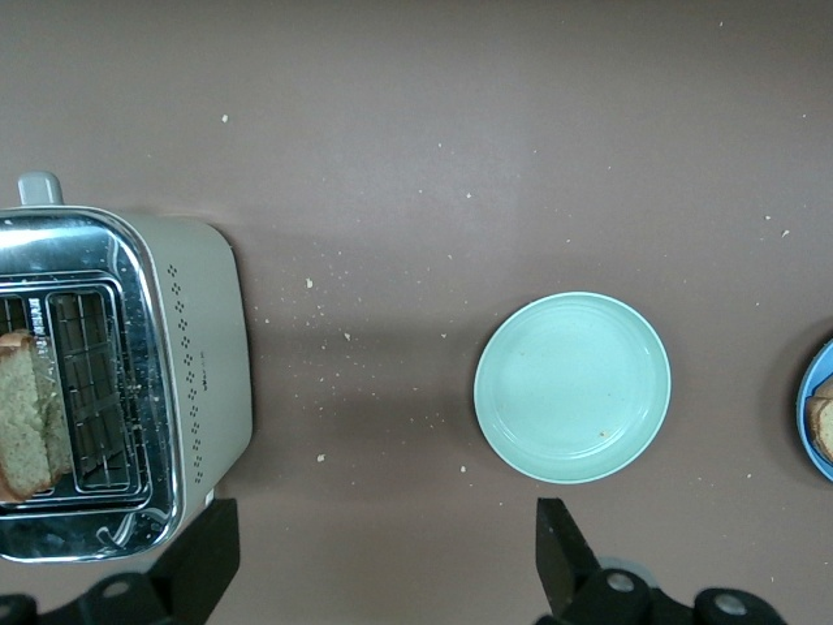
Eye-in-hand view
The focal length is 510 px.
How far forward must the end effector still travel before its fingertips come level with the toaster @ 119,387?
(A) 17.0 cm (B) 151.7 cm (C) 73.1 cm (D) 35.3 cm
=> (A) 17.0 cm
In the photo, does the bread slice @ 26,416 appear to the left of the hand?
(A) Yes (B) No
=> (A) Yes
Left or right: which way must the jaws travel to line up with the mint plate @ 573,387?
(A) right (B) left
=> (A) right
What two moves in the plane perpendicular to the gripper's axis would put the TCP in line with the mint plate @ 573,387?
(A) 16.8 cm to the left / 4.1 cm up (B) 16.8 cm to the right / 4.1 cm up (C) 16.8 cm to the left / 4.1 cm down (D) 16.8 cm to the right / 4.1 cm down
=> (D) 16.8 cm to the right / 4.1 cm down
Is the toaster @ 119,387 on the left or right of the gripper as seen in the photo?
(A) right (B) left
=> (B) left
